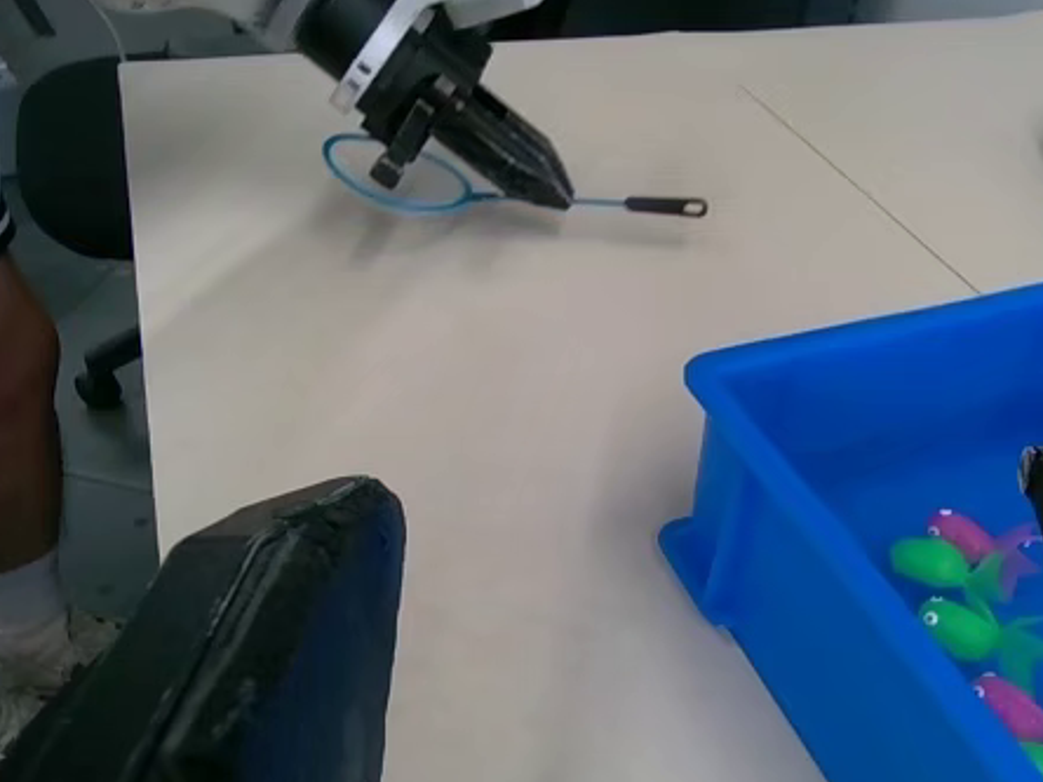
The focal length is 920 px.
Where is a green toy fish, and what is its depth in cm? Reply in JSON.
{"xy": [966, 635], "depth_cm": 27.9}
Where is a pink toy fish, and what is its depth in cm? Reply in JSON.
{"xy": [1020, 705], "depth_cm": 26.5}
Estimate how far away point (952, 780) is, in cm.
20.8
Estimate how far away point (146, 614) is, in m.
0.063
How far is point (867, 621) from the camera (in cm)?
22.0
